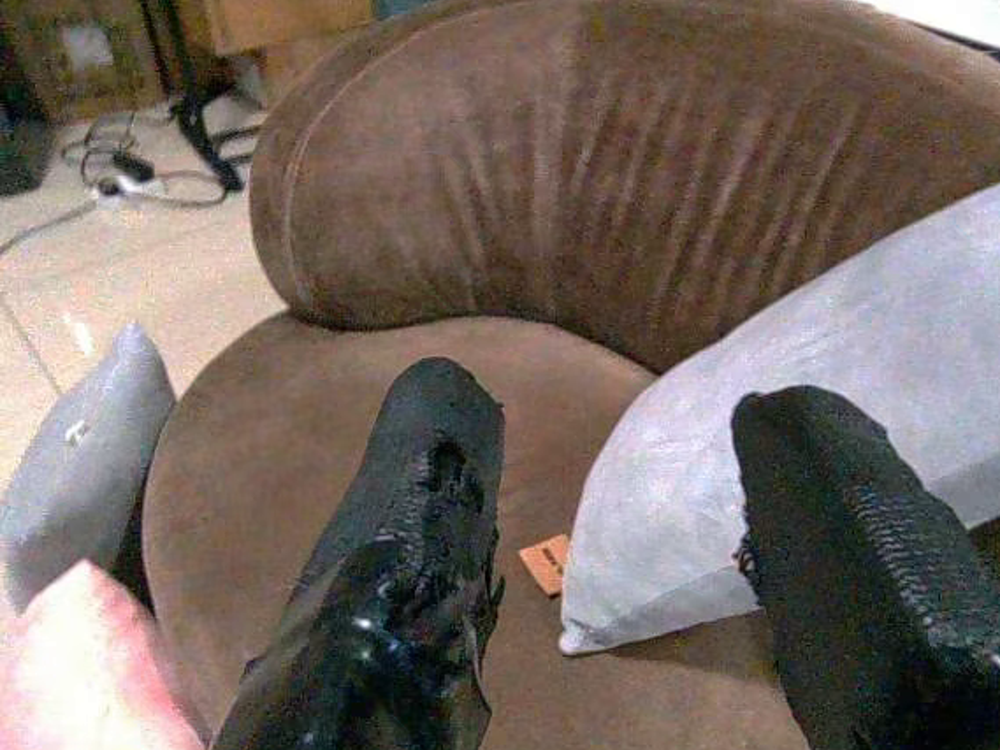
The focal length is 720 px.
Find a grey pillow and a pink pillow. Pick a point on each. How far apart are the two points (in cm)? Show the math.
Grey pillow: pixel (76, 487), depth ~ 61.6 cm
Pink pillow: pixel (88, 701), depth ~ 52.1 cm
Gap across the image ~ 15.6 cm
Depth gap = 61.6 - 52.1 = 9.5 cm
Distance = sqrt(gap across the image**2 + depth gap**2) = sqrt(15.6**2 + 9.5**2) = 18.3 cm
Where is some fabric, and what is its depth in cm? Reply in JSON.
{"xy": [971, 332], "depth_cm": 34.6}
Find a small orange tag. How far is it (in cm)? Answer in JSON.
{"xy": [545, 561], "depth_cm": 56.1}
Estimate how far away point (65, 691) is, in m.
0.53
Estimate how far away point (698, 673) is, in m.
0.52
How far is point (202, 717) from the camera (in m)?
0.50
